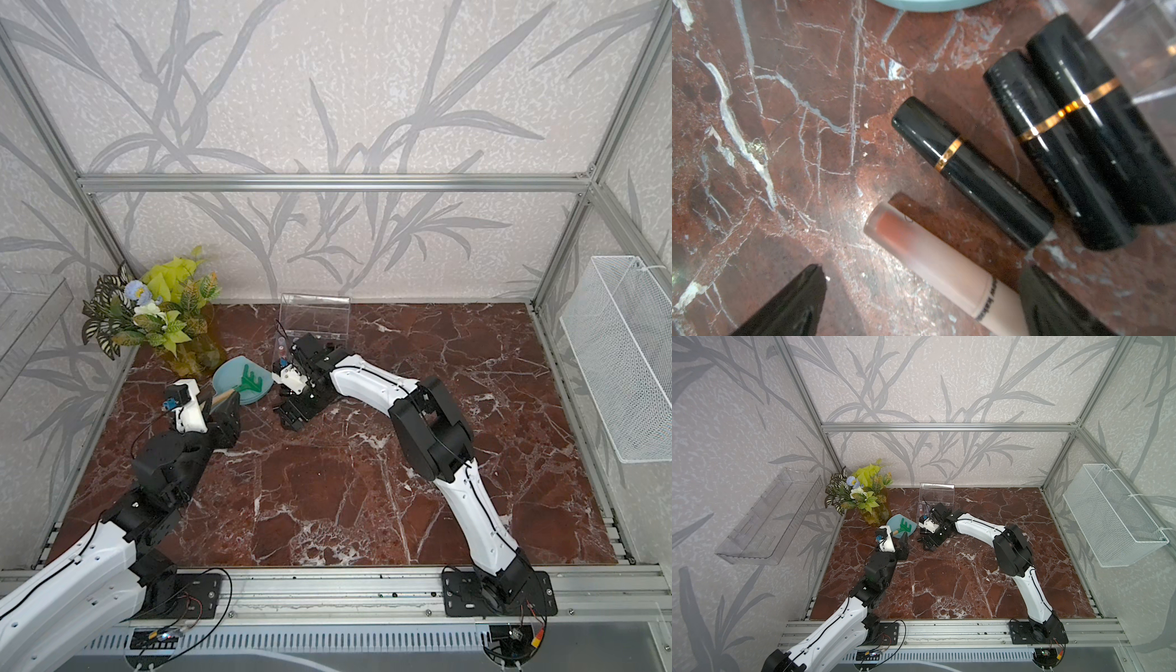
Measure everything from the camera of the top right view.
Determine how far the end effector tips are from the pink tube at pixel (x=937, y=263).
Answer:
0.8 cm
Determine how far the end effector tips are from the black lipstick at pixel (x=971, y=172).
1: 8.8 cm
2: 4.6 cm
Answer:
2
